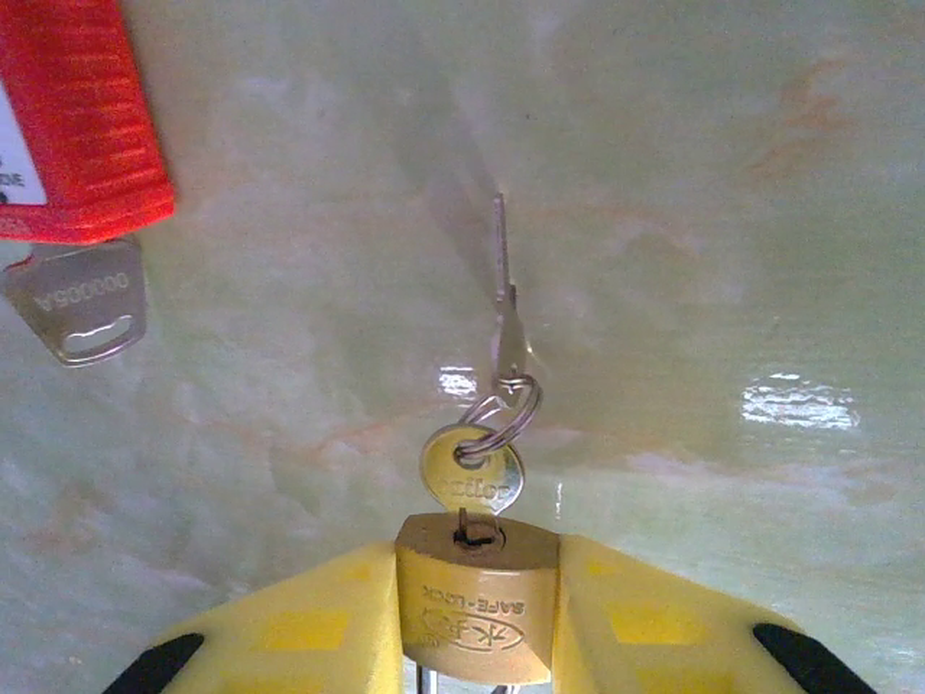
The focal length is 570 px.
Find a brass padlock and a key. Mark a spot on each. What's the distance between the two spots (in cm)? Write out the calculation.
Brass padlock: at (477, 584), depth: about 8.0 cm
Key: at (486, 485), depth: about 8.6 cm
Difference across the image: about 1.3 cm
Depth difference = 8.6 - 8.0 = 0.6 cm
Distance = sqrt(difference across the image^2 + depth difference^2) = sqrt(1.3^2 + 0.6^2) = 1.4 cm
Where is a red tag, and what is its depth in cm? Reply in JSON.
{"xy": [81, 165], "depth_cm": 8.5}
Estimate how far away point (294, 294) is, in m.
0.107
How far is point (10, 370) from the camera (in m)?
0.148
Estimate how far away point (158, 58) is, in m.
0.091
